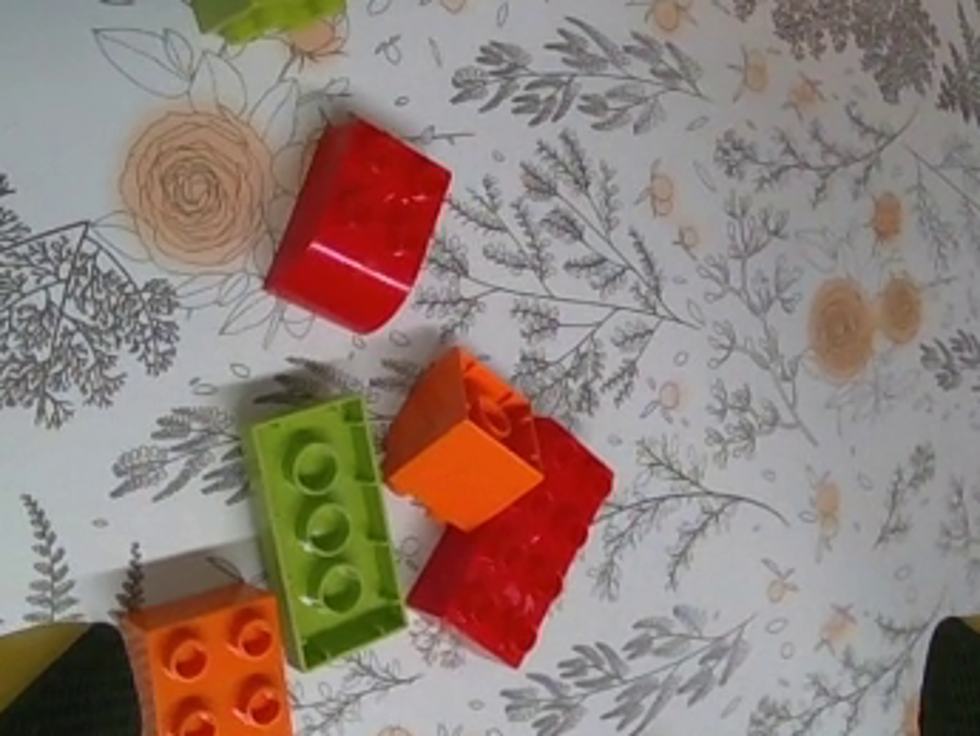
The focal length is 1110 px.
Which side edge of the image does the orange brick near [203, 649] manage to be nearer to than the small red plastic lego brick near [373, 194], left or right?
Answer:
left
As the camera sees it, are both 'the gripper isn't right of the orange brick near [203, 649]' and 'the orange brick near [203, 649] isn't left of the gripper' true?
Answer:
no
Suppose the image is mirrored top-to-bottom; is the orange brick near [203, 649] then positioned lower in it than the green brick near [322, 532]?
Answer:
no
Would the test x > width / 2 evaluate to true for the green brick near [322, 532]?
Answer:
no
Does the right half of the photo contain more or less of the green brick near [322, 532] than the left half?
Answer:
less
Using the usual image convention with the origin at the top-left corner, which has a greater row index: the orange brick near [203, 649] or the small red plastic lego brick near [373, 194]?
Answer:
the orange brick
